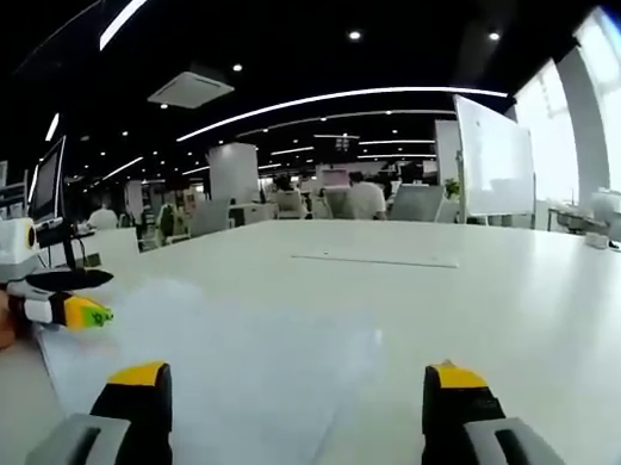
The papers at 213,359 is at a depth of 16 cm.
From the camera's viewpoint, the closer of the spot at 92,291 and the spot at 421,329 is the spot at 421,329.
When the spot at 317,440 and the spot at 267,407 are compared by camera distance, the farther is the spot at 267,407.
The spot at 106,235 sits 157 cm from the camera.
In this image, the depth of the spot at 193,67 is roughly 234 cm.
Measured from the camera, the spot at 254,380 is 14 cm away.
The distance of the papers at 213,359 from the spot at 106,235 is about 213 cm.
